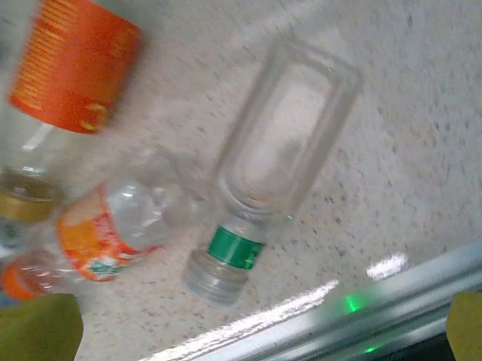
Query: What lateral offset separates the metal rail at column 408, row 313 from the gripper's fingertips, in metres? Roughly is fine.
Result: 0.10m to the right
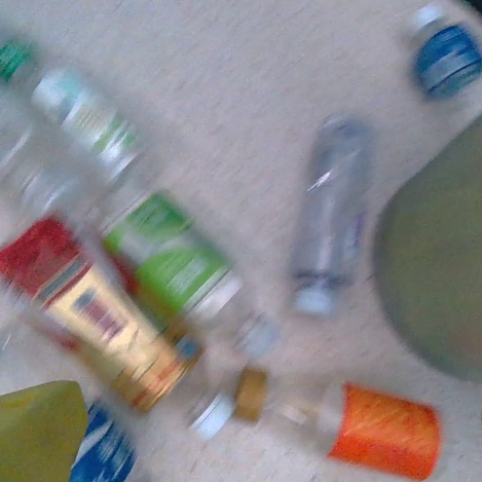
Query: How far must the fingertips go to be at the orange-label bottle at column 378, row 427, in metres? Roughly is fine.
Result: 0.22m
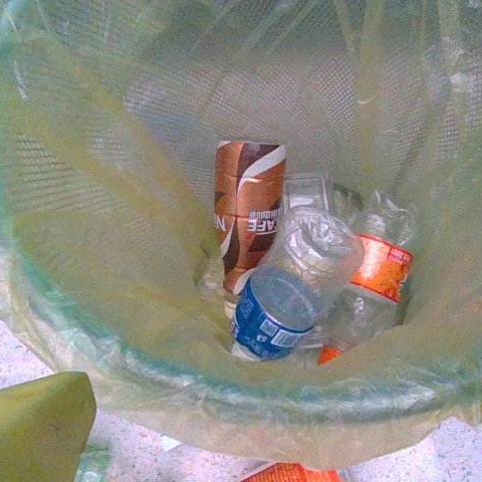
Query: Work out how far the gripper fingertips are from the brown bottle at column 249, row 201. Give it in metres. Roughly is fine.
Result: 0.25m
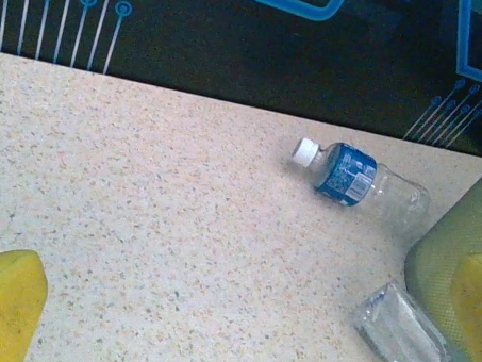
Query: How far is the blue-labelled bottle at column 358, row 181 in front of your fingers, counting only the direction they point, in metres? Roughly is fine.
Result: 0.31m
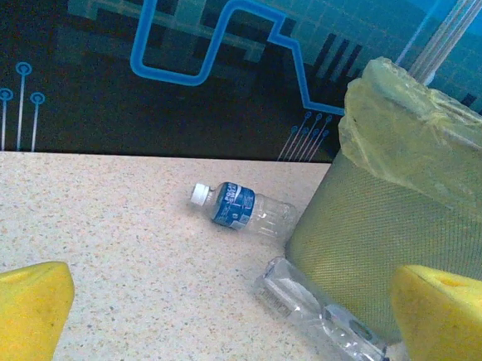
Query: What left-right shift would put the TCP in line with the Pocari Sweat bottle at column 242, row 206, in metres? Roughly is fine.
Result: 0.02m to the right
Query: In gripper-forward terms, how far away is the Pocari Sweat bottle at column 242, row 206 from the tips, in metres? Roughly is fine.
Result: 0.32m
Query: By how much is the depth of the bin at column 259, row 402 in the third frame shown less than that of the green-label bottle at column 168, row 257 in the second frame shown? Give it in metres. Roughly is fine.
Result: 0.18m
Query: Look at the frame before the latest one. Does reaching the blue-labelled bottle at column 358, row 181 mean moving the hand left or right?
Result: right
